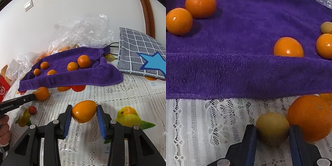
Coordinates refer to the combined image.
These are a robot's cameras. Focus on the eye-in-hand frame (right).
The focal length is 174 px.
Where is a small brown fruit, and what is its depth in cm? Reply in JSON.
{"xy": [272, 127], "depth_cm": 11.9}
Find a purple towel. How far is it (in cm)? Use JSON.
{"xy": [230, 58], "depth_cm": 12.6}
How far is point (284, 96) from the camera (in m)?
0.166
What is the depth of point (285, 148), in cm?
13.3
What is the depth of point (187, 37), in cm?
17.2
